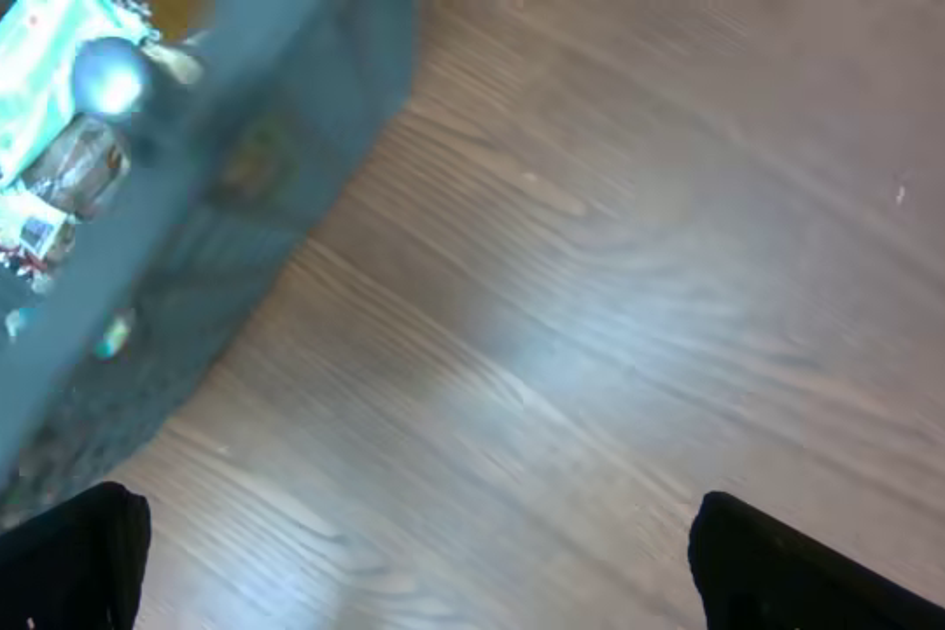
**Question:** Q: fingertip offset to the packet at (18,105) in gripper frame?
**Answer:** 22.4 cm to the left, 3.9 cm up, 26.8 cm forward

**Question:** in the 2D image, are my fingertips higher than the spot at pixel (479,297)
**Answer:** no

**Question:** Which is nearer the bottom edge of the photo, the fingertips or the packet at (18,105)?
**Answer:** the fingertips

